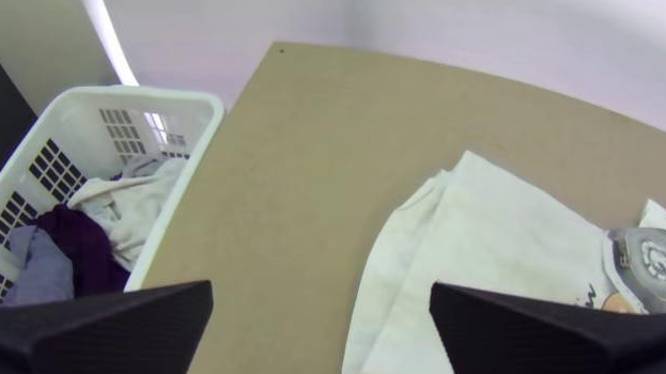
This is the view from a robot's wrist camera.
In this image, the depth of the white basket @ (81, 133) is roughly 609 mm.
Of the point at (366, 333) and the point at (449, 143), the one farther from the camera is the point at (449, 143).
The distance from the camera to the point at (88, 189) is 522 mm.
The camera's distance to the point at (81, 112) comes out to 590 mm.
